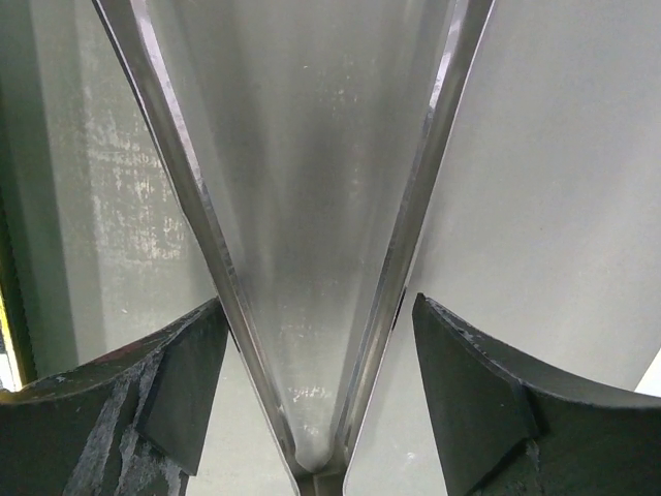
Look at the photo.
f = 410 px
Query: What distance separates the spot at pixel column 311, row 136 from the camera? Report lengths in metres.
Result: 0.129 metres.
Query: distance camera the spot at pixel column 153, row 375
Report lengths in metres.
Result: 0.085 metres.
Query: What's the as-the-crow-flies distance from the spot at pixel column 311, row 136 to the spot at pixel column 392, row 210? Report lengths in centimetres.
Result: 3.8 centimetres.
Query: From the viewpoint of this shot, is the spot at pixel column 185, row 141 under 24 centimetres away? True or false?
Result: True.
